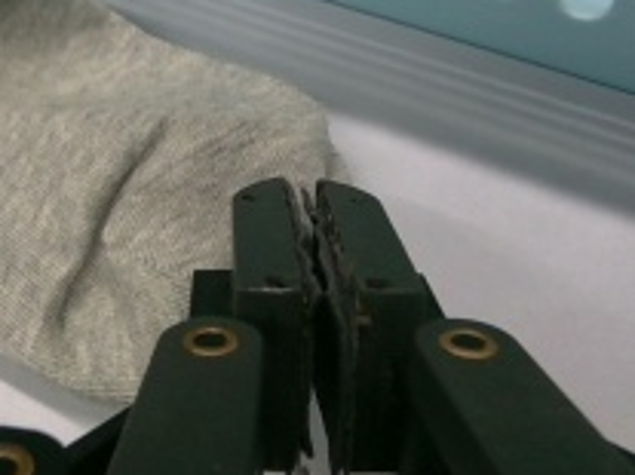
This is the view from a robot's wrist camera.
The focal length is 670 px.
Which of the point at 62,35 and the point at 72,188 is at the front, depth-wise?
(A) the point at 72,188 (B) the point at 62,35
(A) the point at 72,188
distance from camera to the point at 529,182?
(A) 4 cm (B) 25 cm (C) 7 cm (D) 13 cm
(D) 13 cm
How far from the camera would you say the point at 305,173 is?
(A) 5 cm (B) 11 cm
(B) 11 cm
I'd like to know the distance between the point at 529,182 and the point at 121,375.
(A) 12 cm (B) 8 cm
(B) 8 cm
does the camera sit more than 4.5 cm from the point at 121,375
(A) No (B) Yes
(B) Yes
